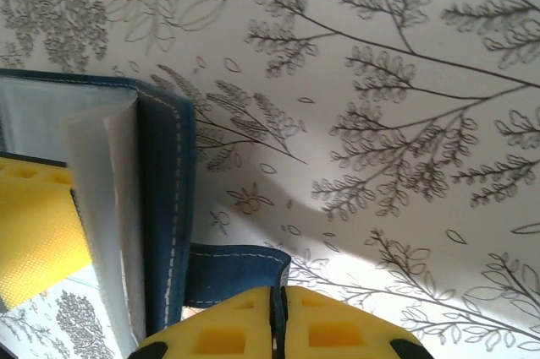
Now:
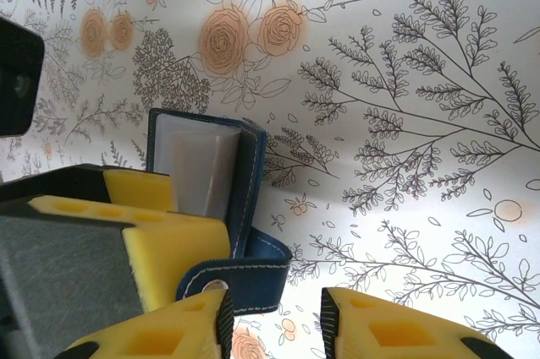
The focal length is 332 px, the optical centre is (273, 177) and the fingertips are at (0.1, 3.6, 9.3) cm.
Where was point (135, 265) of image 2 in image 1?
out of view
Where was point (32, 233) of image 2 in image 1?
out of view
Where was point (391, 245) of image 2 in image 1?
[385, 266]
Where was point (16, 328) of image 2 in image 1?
out of view
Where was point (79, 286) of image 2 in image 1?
out of view
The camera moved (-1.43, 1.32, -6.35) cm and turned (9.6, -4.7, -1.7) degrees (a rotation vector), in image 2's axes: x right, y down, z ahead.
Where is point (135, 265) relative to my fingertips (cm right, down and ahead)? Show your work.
In image 1: out of view, so can't triangulate
Depth by eye ≈ 9.5 cm
Right of the camera = (x − centre x) × depth / focal length = (135 − 273) × 9.5 / 332 = -3.9 cm
Down from the camera = (y − centre y) × depth / focal length = (265 − 177) × 9.5 / 332 = 2.5 cm
Offset = (right, down, depth) − fingertips = (-3.9, 2.5, 9.5) − (0.1, 3.6, 9.3) = (-4.0, -1.1, 0.2) cm
Between the fingers? maybe
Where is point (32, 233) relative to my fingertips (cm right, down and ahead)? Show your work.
In image 1: out of view, so can't triangulate
Depth by eye ≈ 8.7 cm
Right of the camera = (x − centre x) × depth / focal length = (32 − 273) × 8.7 / 332 = -6.3 cm
Down from the camera = (y − centre y) × depth / focal length = (233 − 177) × 8.7 / 332 = 1.5 cm
Offset = (right, down, depth) − fingertips = (-6.3, 1.5, 8.7) − (0.1, 3.6, 9.3) = (-6.4, -2.1, -0.6) cm
Between the fingers? no
